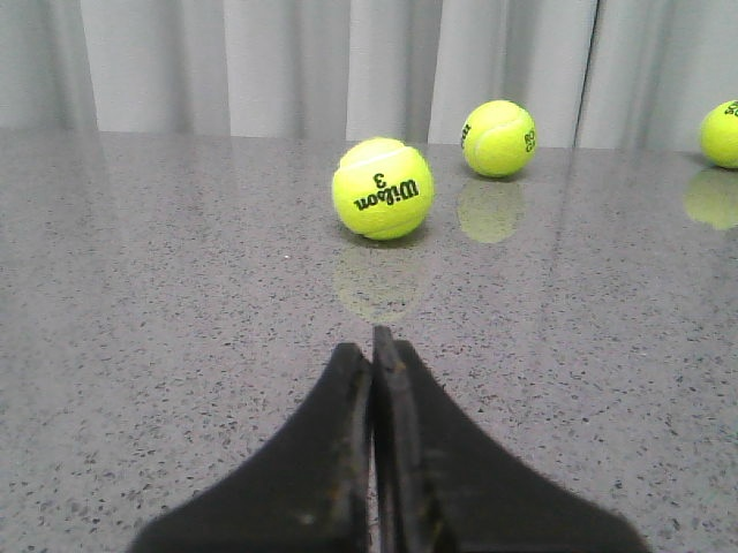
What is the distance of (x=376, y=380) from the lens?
0.11 m

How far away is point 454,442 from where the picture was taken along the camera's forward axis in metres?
0.08

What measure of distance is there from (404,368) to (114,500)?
0.440 feet

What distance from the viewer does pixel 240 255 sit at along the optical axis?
1.162 feet

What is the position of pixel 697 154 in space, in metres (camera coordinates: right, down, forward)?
(0.340, -0.100, 0.593)

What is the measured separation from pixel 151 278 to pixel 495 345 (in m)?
0.20

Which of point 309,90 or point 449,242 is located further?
point 309,90

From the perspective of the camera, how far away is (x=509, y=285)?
32.4 centimetres

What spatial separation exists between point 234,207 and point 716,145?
0.45 m

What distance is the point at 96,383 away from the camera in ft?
0.78

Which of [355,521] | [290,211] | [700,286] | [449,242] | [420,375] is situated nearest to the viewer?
[355,521]

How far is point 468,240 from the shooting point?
38.3 cm

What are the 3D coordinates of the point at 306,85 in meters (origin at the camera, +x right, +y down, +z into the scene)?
(-0.070, -0.180, 0.619)

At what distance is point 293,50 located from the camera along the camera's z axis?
1.974ft

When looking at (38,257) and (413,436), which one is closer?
(413,436)

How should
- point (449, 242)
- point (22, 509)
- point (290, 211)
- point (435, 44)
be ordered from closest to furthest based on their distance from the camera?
1. point (22, 509)
2. point (449, 242)
3. point (290, 211)
4. point (435, 44)

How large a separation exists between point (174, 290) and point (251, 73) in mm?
367

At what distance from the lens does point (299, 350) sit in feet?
0.86

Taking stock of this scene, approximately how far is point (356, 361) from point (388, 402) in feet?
0.05

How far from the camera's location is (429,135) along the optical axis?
633mm

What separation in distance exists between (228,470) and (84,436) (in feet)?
0.20

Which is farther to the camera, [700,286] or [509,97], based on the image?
[509,97]

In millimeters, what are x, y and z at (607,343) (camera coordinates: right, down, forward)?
(113, 44, 271)
